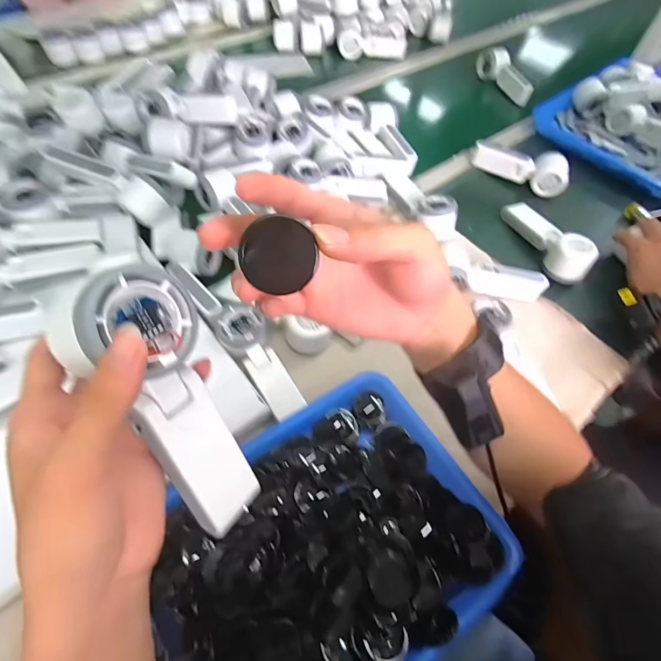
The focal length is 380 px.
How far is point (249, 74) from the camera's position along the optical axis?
0.77 metres

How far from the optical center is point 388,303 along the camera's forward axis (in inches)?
9.75

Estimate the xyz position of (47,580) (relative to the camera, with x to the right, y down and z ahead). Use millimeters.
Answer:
(-121, 107, 165)

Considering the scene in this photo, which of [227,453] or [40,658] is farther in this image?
[227,453]

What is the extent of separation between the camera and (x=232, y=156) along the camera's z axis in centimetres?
67.7

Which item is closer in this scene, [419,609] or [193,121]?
[419,609]

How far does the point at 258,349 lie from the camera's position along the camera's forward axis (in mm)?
467

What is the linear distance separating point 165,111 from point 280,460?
59.9cm

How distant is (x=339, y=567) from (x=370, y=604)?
0.130 feet

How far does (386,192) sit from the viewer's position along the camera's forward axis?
66.2cm

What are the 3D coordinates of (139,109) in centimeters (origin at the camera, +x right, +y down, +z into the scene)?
(-32.4, -37.5, 65.2)

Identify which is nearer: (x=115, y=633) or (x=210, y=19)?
(x=115, y=633)

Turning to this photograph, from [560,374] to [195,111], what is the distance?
70.7 centimetres

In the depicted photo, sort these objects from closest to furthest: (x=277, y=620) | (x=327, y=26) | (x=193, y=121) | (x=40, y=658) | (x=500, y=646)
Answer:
(x=40, y=658)
(x=277, y=620)
(x=500, y=646)
(x=193, y=121)
(x=327, y=26)

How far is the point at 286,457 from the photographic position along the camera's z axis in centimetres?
42.4

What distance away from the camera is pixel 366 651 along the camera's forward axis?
0.32 meters

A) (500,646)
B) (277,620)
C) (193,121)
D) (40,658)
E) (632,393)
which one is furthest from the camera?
(632,393)

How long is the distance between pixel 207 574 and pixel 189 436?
0.640 feet

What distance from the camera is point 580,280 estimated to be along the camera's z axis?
58.9 cm

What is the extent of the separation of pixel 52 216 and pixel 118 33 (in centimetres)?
62.4

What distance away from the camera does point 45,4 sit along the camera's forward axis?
1040 millimetres

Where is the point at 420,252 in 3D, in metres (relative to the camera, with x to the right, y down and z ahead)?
(0.050, -0.043, 0.211)

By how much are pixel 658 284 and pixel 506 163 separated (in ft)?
1.05
